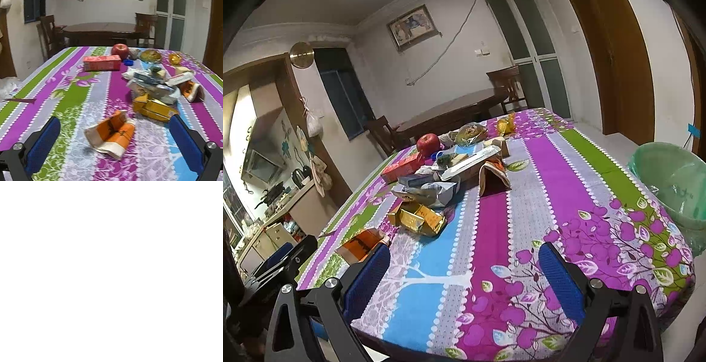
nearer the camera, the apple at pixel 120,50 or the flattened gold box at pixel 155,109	flattened gold box
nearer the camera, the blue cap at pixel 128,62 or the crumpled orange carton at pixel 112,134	crumpled orange carton
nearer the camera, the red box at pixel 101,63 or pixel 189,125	pixel 189,125
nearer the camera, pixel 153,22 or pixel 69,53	pixel 69,53
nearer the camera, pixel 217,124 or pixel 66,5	pixel 217,124
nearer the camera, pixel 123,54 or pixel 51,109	pixel 51,109
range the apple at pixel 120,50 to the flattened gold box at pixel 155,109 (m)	0.35
